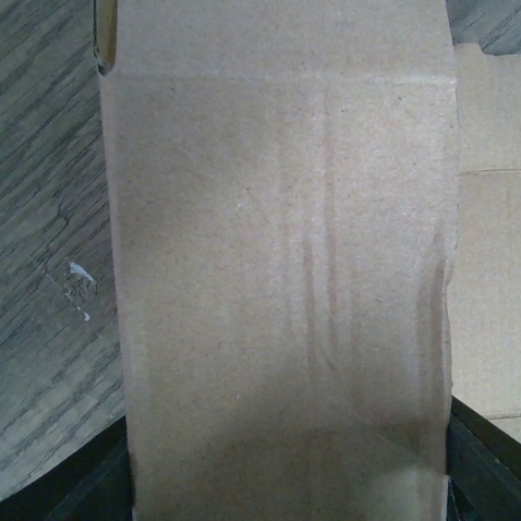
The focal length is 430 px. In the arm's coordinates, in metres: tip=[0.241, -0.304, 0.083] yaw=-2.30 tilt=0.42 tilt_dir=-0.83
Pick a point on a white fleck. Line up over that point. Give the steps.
White fleck: pixel (73, 267)
Where the gripper would land: (300, 418)
Gap right in the image ≈ -0.086 m
Gap up in the image ≈ 0.033 m
Image right, in the arm's axes = (cos(yaw), sin(yaw)) = (cos(-2.30), sin(-2.30)) = (-0.666, -0.746)
Image up, in the arm's axes = (-sin(yaw), cos(yaw)) = (0.746, -0.666)
Move = gap right × image right + gap up × image up = -0.086 × (-0.666, -0.746) + 0.033 × (0.746, -0.666) = (0.082, 0.042) m
Target = tip + move = (0.241, -0.304) + (0.082, 0.042) = (0.323, -0.262) m
Length of the move = √(0.082² + 0.042²) = 0.092 m
Already lined up (within 0.02 m)? 0.092 ≥ 0.02, so no
